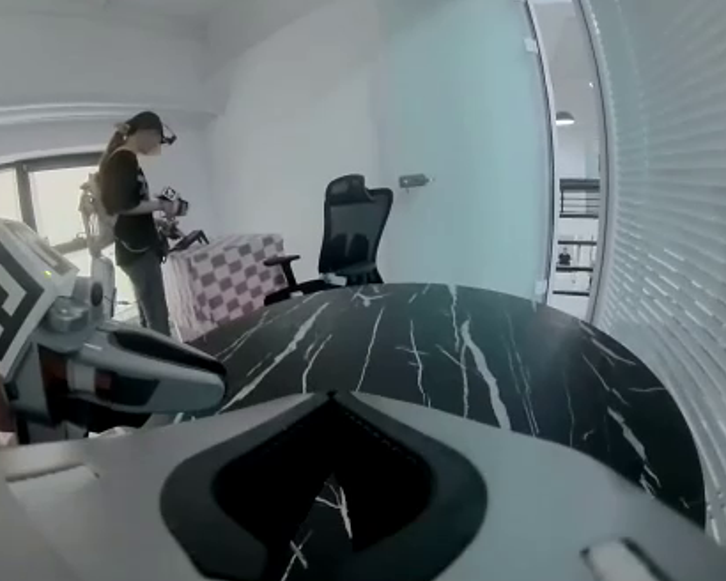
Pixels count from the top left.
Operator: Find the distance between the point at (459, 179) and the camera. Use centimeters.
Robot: Around 151.5 cm.
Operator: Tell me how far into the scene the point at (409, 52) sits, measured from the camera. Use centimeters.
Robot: Around 132.8 cm.
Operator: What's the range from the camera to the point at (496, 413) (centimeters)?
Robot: Around 28.9 cm.
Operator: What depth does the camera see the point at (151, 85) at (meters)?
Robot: Around 1.765 m.
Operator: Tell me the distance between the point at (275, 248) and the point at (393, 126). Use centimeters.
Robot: Around 112.7 cm.
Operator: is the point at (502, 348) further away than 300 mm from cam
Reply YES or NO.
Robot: YES.
